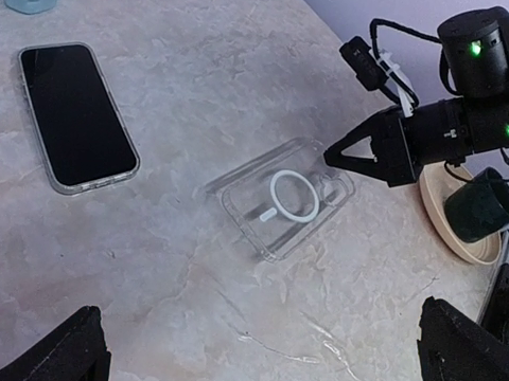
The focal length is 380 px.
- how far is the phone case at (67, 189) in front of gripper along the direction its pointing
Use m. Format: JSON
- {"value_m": 0.146}
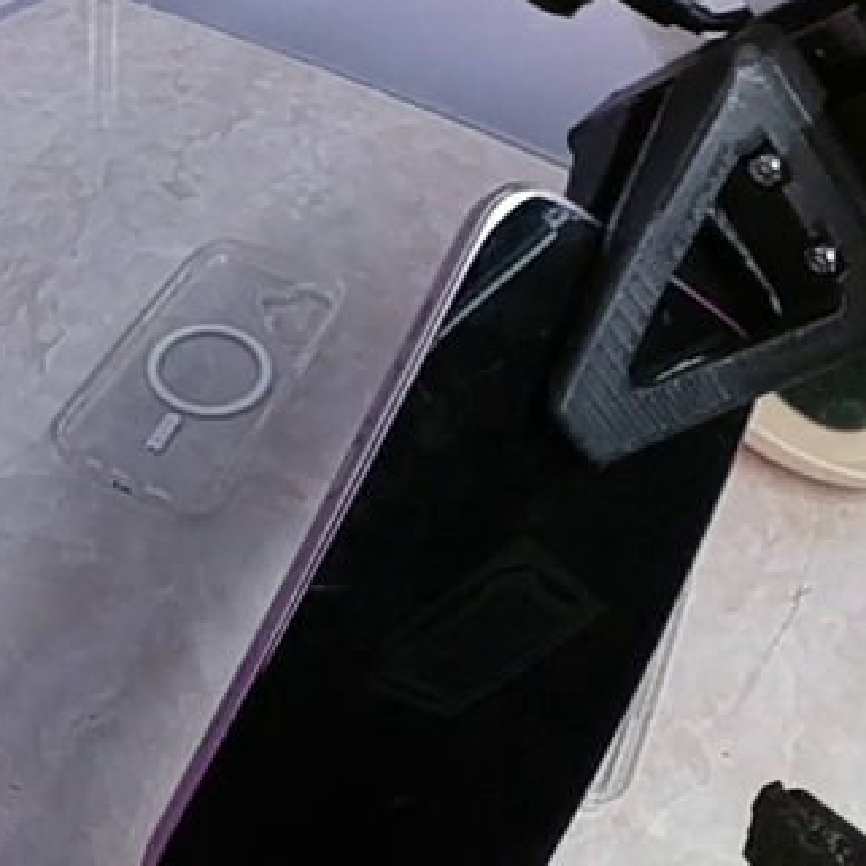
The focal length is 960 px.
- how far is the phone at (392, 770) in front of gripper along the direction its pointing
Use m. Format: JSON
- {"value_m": 0.047}
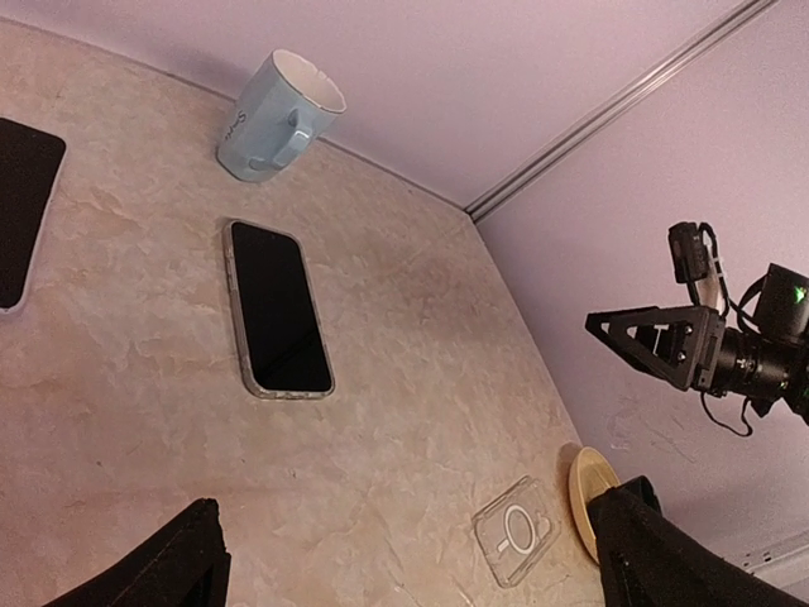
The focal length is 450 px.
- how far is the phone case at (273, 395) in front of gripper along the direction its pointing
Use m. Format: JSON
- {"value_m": 0.169}
